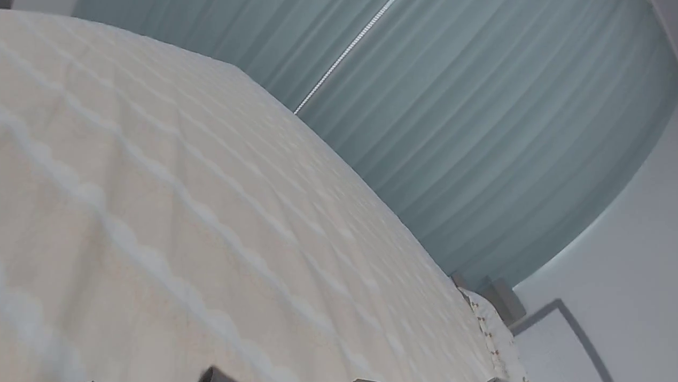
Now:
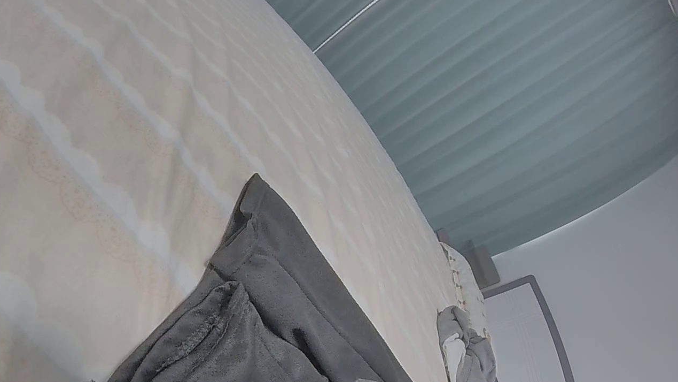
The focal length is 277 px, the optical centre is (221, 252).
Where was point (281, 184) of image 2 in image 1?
[265, 344]
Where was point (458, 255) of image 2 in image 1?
[480, 298]
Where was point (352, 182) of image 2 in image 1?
[364, 274]
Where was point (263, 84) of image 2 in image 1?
[233, 171]
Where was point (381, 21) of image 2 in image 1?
[359, 67]
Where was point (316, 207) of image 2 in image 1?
[323, 354]
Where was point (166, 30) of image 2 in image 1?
[84, 122]
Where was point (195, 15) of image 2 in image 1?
[139, 93]
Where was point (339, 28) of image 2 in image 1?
[318, 82]
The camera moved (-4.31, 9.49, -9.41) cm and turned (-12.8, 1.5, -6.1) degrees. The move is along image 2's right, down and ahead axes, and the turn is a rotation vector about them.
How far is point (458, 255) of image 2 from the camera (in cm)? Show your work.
Same point in image 1: (480, 298)
Lens distortion: too large to triangulate
Depth by eye ≈ 119.5 cm
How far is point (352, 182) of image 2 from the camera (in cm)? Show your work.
Same point in image 1: (364, 274)
Lens distortion: too large to triangulate
Depth by eye ≈ 46.5 cm
